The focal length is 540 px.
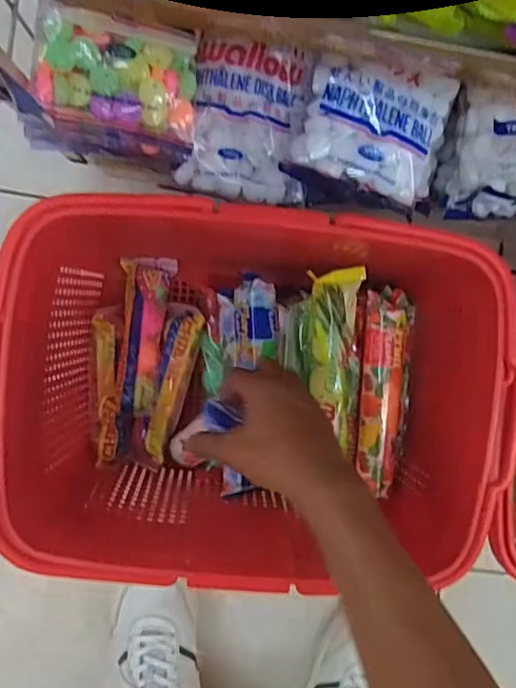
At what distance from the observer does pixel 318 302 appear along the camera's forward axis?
0.508 m

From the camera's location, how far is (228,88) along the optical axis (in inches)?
16.72

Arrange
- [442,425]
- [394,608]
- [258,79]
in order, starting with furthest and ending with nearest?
[442,425] > [258,79] > [394,608]

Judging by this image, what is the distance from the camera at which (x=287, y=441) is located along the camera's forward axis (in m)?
0.378

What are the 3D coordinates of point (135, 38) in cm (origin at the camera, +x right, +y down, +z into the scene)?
(-9.0, -22.5, 40.2)

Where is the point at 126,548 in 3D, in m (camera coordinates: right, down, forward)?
(-0.105, 0.163, 0.435)

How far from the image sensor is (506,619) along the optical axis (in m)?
0.777

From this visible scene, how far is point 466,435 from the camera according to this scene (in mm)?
470

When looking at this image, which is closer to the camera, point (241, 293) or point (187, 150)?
point (187, 150)

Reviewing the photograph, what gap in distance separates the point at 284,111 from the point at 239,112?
0.038m

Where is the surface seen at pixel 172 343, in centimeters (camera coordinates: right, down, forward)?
(-9.1, -0.1, 58.2)

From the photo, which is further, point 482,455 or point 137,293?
point 137,293

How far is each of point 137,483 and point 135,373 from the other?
11.7 cm

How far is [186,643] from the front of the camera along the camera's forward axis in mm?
654

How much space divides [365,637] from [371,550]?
0.156 feet

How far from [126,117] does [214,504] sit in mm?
365

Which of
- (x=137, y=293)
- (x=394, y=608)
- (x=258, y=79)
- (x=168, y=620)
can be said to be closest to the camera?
(x=394, y=608)

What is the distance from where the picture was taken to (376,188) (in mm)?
440

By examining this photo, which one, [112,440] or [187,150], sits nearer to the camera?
[187,150]

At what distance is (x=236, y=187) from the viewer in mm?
461

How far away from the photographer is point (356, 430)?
0.540m

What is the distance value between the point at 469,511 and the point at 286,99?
0.367 metres

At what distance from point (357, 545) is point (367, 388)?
0.745ft
